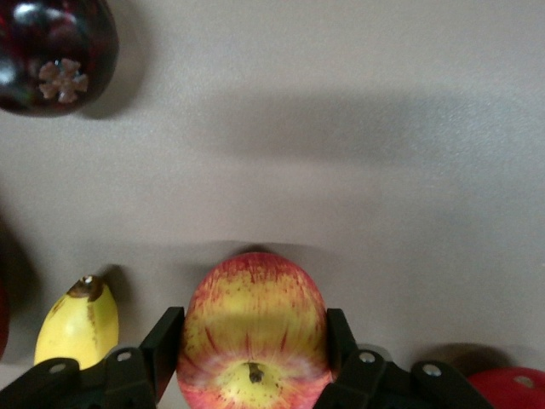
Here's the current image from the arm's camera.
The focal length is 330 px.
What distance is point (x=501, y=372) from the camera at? 18.2 centimetres
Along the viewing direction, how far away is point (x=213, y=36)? 15.2 centimetres
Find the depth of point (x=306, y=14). 15.0 centimetres
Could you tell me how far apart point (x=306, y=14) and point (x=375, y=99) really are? 5.0 centimetres
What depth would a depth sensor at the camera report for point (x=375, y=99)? 16.1 centimetres
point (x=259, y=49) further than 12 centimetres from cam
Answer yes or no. yes
